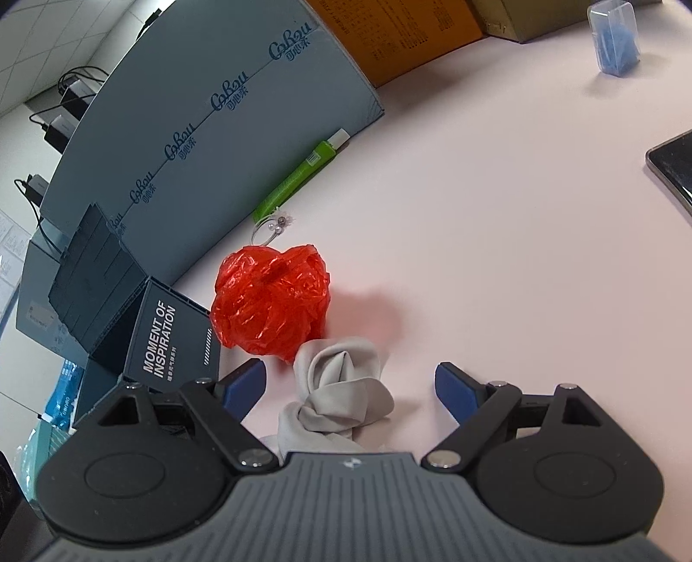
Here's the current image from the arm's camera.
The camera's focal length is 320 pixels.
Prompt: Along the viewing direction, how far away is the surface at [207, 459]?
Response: 0.053 meters

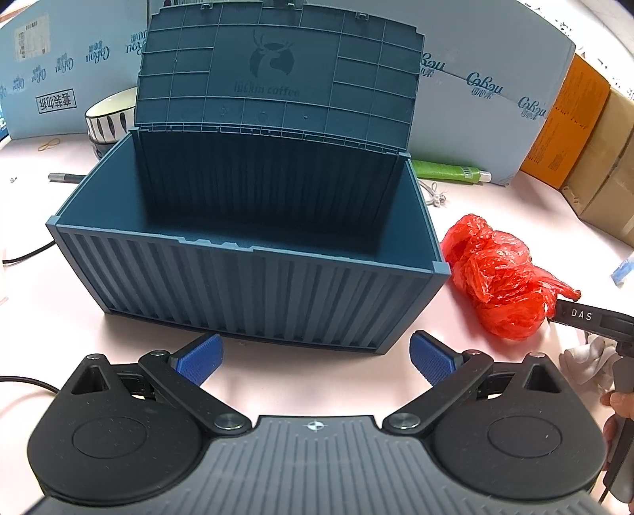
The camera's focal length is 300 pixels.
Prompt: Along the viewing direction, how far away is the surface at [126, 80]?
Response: 0.269 meters

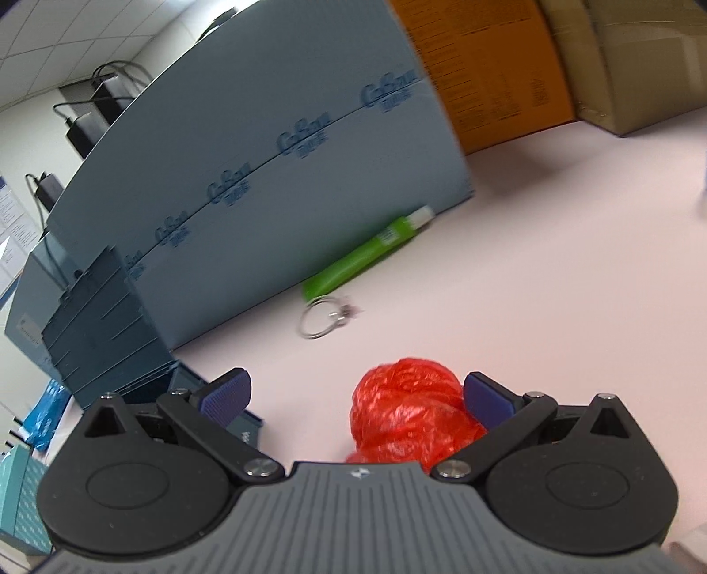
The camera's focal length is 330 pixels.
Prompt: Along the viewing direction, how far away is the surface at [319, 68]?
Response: 0.225 meters

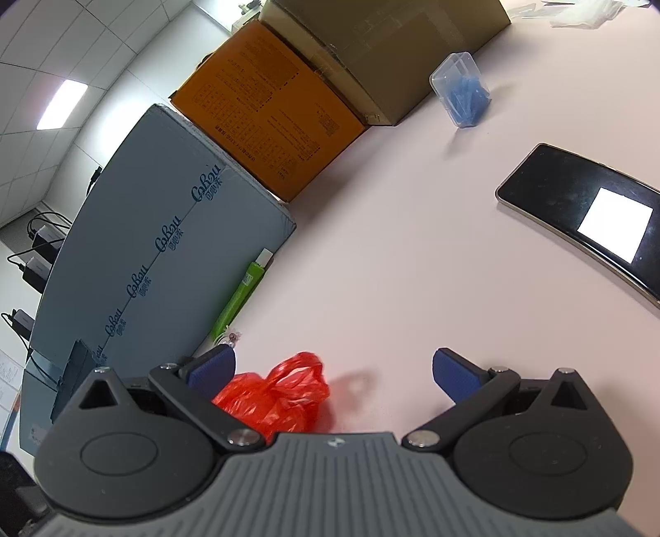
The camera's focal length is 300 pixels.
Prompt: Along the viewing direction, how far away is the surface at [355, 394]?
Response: 0.199 meters

